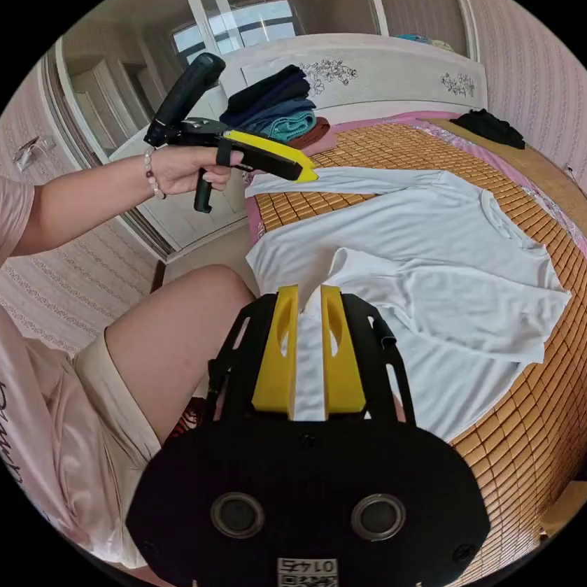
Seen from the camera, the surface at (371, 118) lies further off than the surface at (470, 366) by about 57.6 cm.
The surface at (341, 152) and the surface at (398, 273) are 56.6 cm apart.
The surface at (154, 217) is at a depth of 112.2 cm.
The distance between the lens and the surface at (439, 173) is 39.9 cm.
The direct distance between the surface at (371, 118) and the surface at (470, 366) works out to 123.7 cm.
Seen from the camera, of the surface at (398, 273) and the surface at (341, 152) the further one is the surface at (341, 152).
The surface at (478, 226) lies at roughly 30.8 cm from the camera.
